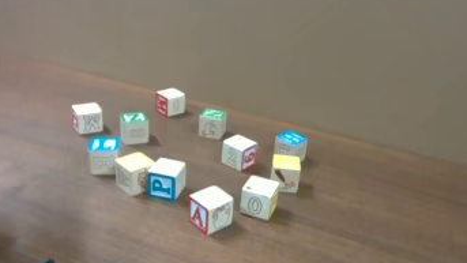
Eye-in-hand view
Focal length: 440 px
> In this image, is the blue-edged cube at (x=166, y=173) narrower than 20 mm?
no
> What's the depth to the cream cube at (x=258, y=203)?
426 mm
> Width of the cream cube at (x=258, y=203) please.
35 mm
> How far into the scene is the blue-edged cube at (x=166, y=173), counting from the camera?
434 mm
